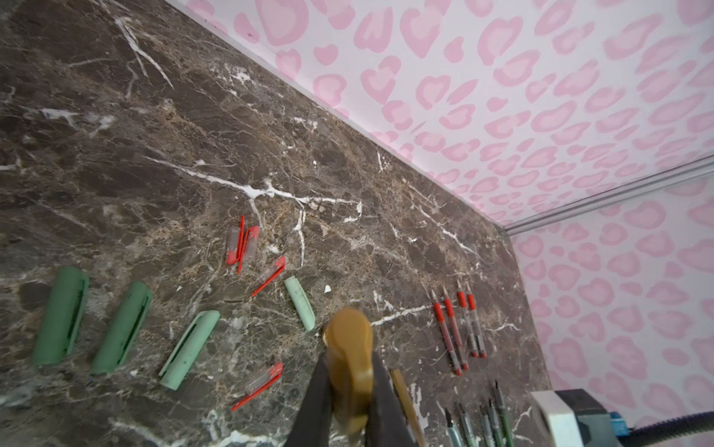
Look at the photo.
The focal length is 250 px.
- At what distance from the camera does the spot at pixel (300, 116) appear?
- Roughly 38.9 centimetres.
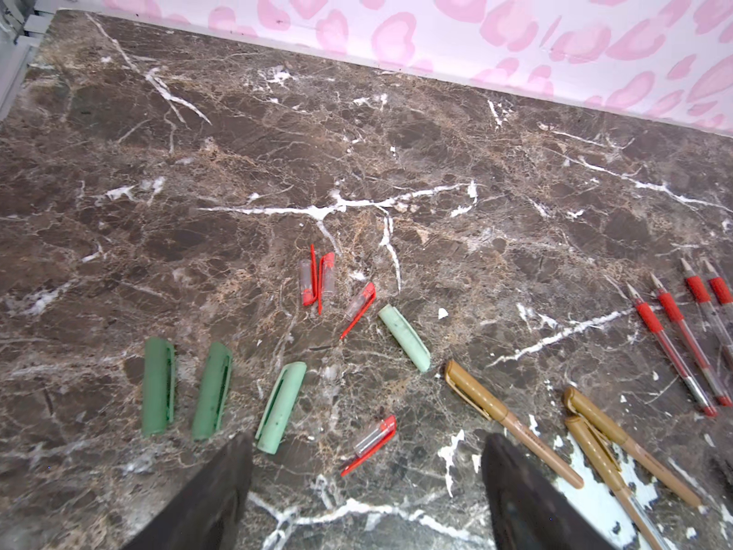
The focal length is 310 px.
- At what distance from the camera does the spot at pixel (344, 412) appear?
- Roughly 23.3 centimetres.
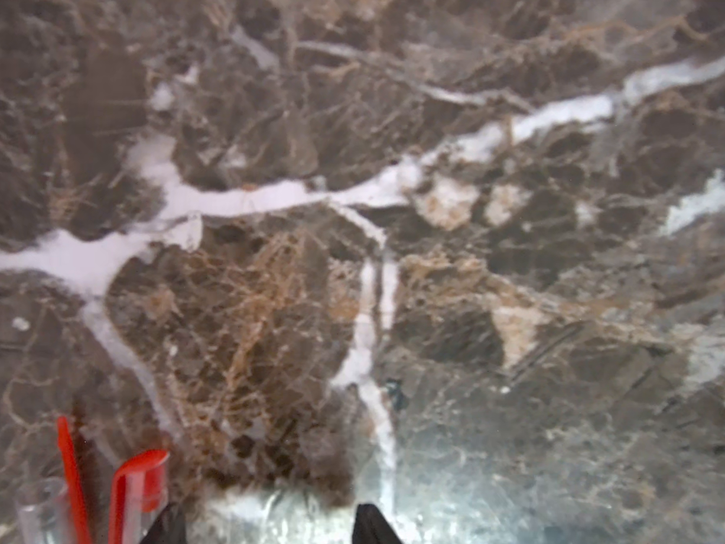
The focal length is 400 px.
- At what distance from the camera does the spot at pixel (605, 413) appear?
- Roughly 11.9 centimetres.
